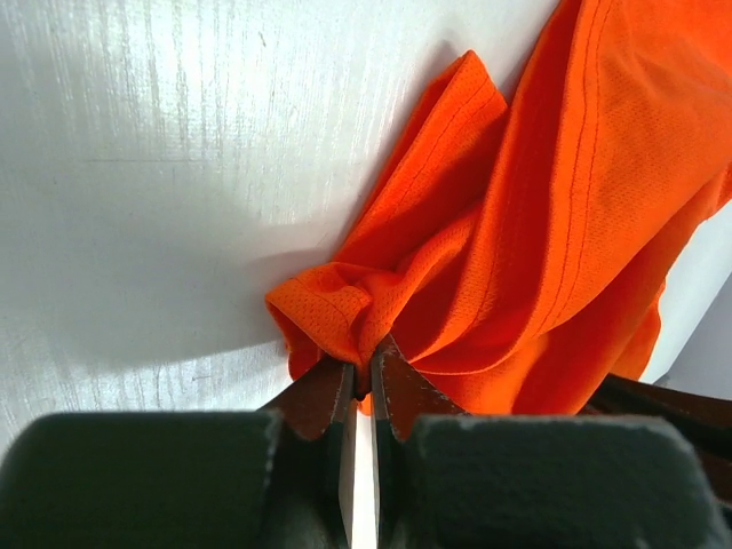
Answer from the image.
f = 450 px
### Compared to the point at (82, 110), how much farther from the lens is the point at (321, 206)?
approx. 43mm

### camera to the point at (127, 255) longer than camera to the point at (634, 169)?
nope

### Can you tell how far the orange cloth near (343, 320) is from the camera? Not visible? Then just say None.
approx. 123mm

